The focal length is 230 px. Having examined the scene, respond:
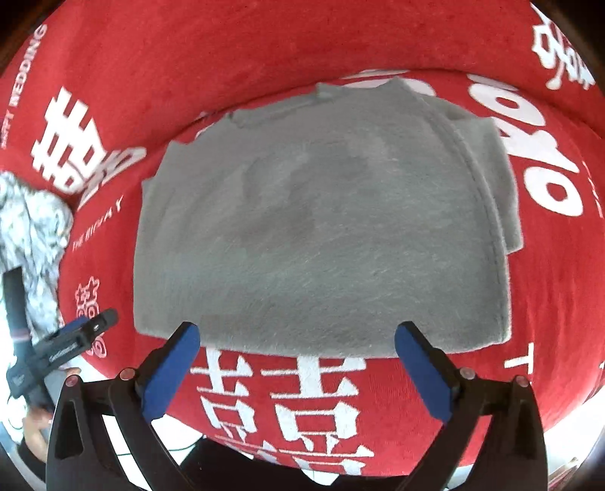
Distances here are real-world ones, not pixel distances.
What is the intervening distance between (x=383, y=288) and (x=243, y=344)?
141 millimetres

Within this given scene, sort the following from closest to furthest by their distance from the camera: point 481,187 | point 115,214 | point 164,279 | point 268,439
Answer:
point 481,187 → point 268,439 → point 164,279 → point 115,214

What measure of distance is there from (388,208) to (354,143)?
0.259 ft

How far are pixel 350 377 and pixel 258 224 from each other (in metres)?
0.172

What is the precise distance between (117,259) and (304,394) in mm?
390

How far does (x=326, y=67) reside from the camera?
0.219 meters

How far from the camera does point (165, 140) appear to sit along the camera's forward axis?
351 millimetres

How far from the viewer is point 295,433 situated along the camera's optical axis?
7.70 inches

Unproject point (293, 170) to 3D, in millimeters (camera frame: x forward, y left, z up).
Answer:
(230, 4, 90)

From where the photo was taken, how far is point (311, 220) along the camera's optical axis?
0.700ft

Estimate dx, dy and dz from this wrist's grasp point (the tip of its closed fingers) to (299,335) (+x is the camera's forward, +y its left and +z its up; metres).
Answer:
(0.068, -0.001, -0.032)

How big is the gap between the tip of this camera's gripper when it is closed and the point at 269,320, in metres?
0.086

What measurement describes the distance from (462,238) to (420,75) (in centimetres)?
23.9

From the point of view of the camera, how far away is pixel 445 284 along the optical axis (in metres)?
0.164

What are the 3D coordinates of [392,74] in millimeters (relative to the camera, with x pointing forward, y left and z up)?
(224, -130, 249)

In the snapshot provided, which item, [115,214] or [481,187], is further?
[115,214]

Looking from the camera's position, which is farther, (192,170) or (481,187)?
(192,170)

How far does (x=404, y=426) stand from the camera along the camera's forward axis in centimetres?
16.2

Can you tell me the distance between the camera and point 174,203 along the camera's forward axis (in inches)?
11.21

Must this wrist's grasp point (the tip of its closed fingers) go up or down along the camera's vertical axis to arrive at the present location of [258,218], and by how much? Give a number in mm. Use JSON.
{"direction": "up", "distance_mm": 76}

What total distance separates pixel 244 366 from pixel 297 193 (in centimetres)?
18.5

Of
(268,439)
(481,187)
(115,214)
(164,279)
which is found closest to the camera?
(481,187)

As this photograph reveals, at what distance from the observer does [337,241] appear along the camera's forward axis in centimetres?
20.2

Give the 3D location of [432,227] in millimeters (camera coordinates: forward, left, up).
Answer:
(175, -117, 25)

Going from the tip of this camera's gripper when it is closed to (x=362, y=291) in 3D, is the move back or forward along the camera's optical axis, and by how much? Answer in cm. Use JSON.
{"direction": "forward", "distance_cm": 5.8}

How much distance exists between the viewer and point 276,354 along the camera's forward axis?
0.201 metres
